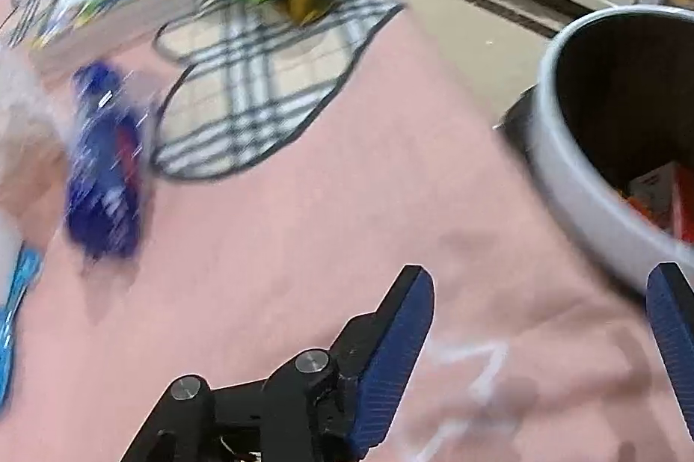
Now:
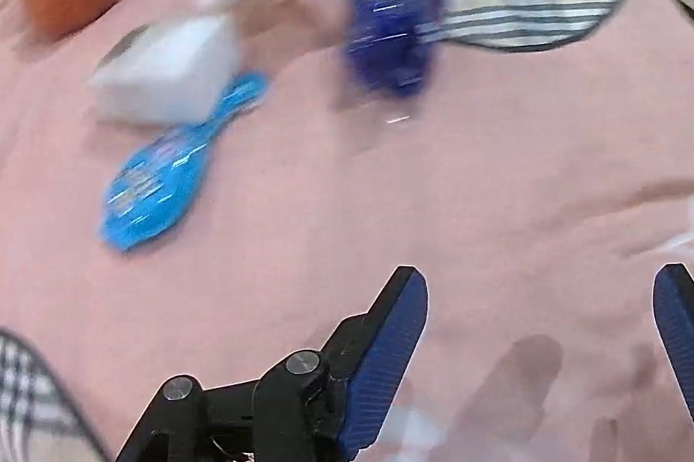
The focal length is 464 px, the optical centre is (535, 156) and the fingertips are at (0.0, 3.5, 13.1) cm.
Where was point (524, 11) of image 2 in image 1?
[242, 119]
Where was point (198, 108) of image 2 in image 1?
out of view
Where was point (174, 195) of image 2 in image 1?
out of view
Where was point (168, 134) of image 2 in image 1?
out of view
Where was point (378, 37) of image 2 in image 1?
[77, 214]
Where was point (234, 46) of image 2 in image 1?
[9, 230]
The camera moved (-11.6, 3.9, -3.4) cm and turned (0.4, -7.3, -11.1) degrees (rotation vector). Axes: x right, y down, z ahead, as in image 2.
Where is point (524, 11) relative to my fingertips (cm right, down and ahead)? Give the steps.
Match in image 1: (242, 119)
Lens distortion: too large to triangulate
Estimated depth ≈ 26.3 cm
Right of the camera ≈ -0.6 cm
Down from the camera ≈ -8.5 cm
Offset = (right, down, depth) - fingertips = (-0.6, -8.5, 26.3) - (0.0, 3.5, 13.1) = (-0.6, -12.0, 13.2) cm
Would the fingertips close on that exact spot? no
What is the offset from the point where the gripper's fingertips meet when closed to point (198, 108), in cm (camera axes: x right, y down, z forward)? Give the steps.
Match in image 1: out of view, so can't triangulate
Estimated depth ≈ 15.9 cm
Right of the camera ≈ -14.4 cm
Down from the camera ≈ -2.1 cm
Offset = (right, down, depth) - fingertips = (-14.4, -2.1, 15.9) - (0.0, 3.5, 13.1) = (-14.4, -5.6, 2.8) cm
Would the fingertips close on that exact spot? no
